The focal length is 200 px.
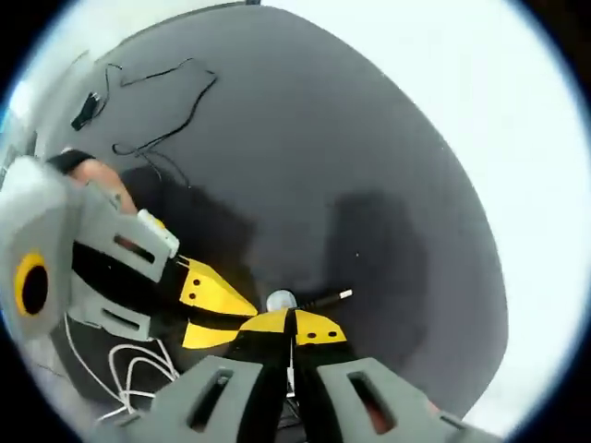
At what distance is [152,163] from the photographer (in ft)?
0.44

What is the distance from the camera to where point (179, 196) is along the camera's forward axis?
0.429ft

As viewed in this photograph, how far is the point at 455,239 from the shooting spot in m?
0.16

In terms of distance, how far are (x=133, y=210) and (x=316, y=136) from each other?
0.15 m

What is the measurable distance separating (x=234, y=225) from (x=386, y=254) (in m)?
0.12

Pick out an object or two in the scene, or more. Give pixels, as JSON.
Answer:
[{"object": "thin black wire", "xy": [191, 116]}]

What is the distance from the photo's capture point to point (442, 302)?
0.451ft

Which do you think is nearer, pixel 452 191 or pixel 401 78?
pixel 452 191

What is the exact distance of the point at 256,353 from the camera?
6.0 centimetres

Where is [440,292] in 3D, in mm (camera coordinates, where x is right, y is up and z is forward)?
(140, -68, 140)

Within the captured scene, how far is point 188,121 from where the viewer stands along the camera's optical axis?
0.15 m

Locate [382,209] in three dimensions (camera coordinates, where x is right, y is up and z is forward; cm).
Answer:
(7.4, 1.0, 15.2)

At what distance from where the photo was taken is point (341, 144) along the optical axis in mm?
163

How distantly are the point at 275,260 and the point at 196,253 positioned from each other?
5.7 centimetres

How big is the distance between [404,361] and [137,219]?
223 mm

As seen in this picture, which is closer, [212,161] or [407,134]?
[212,161]

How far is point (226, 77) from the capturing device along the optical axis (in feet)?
0.56

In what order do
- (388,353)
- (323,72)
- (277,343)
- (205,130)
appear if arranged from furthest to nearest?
(323,72) → (205,130) → (388,353) → (277,343)
